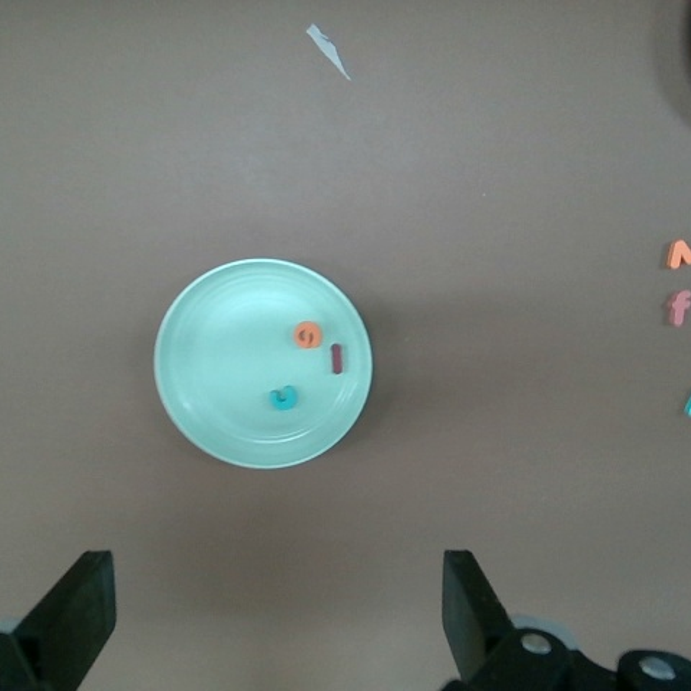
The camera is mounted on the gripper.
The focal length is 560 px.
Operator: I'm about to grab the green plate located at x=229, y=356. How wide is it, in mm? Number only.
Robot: 197
